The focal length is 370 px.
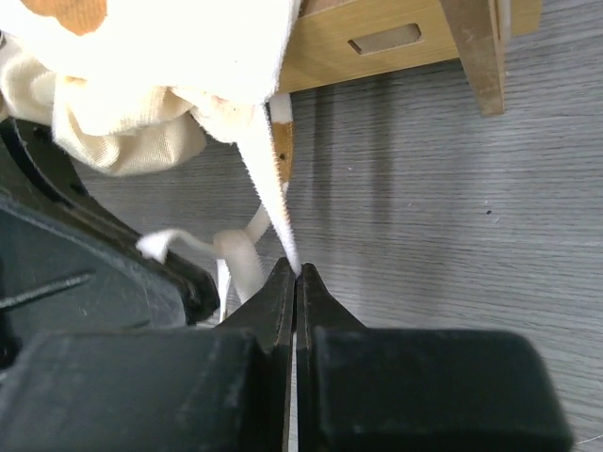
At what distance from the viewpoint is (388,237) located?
0.628 feet

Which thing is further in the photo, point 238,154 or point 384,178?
point 238,154

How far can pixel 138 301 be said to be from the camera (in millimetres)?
111

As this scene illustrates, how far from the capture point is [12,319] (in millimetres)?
125

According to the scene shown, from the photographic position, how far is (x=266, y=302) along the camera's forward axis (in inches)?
3.89

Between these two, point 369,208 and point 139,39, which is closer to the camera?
point 139,39

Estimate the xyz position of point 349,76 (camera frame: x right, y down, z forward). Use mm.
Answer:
(18, -58, 143)

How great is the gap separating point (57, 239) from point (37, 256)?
0.01 metres

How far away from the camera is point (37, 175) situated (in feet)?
0.46

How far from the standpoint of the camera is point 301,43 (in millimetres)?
116

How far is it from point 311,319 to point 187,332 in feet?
0.18

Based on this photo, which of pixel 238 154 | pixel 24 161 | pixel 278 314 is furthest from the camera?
pixel 238 154

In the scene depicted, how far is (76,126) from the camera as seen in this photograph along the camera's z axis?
13.0 cm

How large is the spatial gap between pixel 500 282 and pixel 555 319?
2.5 centimetres

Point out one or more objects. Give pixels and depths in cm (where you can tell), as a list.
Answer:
- wooden frame rail [377, 42]: 11.7 cm
- white tie strap [274, 180]
- leg [476, 56]: 10.4 cm

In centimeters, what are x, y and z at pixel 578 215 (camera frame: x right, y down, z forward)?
(11.4, -0.4, 15.1)

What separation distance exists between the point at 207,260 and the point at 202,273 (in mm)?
139

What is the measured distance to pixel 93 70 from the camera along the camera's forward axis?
111 millimetres
